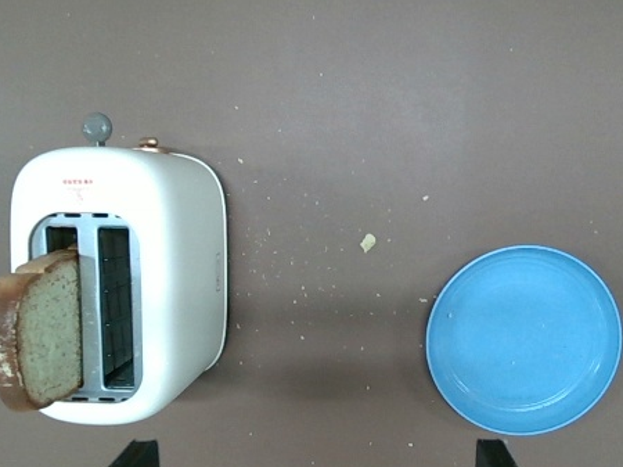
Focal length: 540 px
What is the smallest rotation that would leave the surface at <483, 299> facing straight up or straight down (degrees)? 2 degrees
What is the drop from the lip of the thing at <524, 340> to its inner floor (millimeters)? 16 mm
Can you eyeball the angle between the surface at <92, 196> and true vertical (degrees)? 87 degrees
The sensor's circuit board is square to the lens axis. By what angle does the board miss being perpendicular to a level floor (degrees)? 82 degrees
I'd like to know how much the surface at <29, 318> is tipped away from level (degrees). 90 degrees
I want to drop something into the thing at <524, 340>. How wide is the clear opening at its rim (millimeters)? 183 mm
